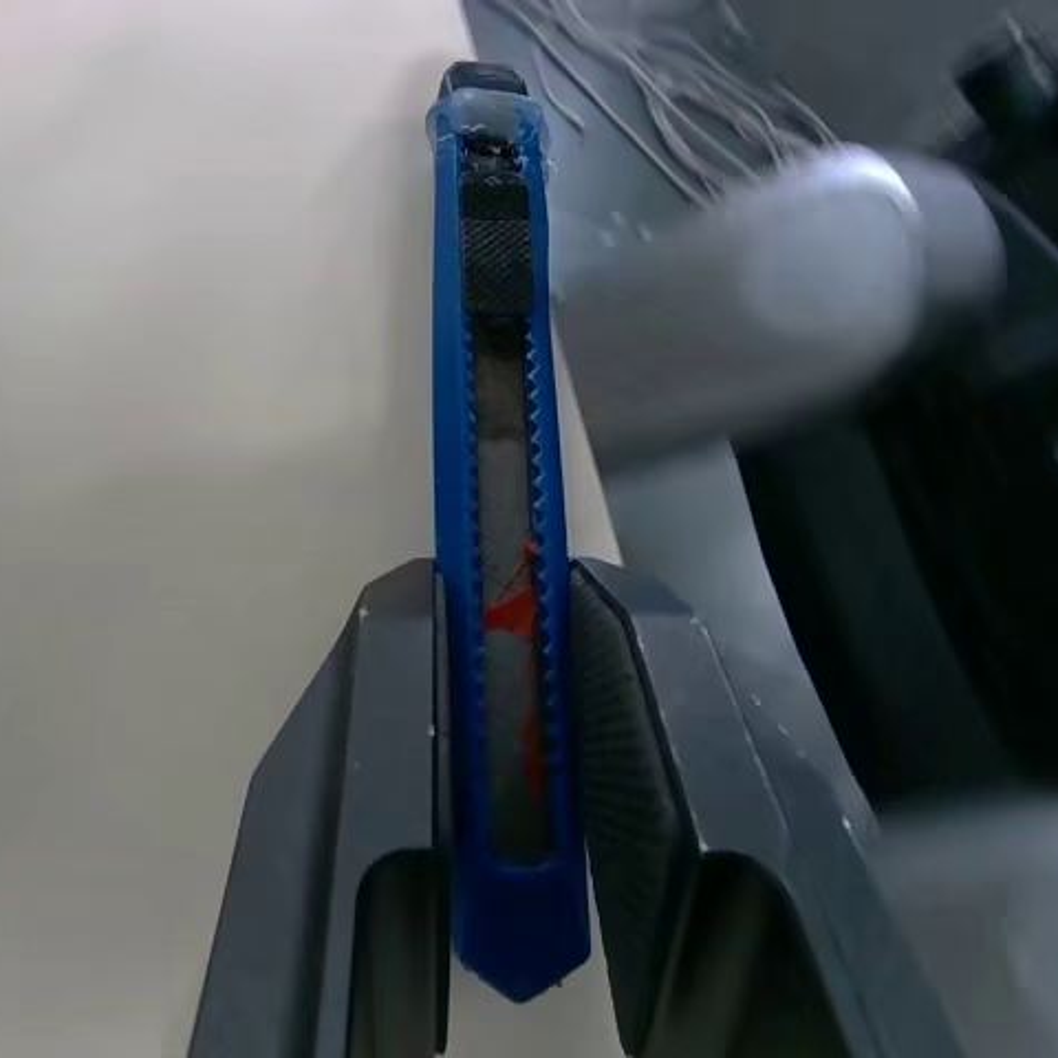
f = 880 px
Prompt: would the blue cutter be more than 1 inch across
Response: No

Prompt: I want to know how far the blue cutter is from the camera.
Response: Approx. 3.8 inches

